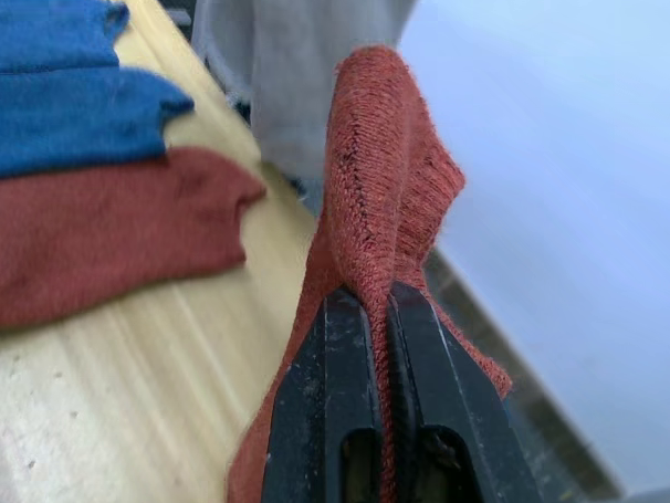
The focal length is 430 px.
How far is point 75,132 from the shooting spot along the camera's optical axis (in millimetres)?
248

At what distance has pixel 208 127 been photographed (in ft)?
0.96

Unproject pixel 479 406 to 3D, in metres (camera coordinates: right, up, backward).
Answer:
(0.021, -0.022, -0.061)

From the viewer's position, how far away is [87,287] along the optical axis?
0.20 metres

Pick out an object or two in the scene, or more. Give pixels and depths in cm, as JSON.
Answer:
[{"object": "fabric", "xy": [389, 197], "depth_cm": 9.9}]

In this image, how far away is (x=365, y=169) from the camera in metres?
0.10

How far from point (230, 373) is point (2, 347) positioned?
0.09 meters

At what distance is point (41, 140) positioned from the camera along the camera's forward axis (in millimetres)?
235

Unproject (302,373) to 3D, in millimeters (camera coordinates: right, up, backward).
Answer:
(-5, -19, -68)

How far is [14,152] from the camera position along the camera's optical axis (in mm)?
223

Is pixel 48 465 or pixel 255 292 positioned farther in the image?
pixel 255 292

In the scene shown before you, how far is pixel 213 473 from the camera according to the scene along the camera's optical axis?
0.577ft

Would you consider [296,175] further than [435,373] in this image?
Yes

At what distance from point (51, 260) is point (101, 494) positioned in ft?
0.35

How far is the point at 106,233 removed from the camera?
0.22 metres

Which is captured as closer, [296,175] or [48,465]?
[48,465]

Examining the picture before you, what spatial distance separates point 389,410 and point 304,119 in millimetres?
211

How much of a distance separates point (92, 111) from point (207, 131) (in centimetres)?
7.0
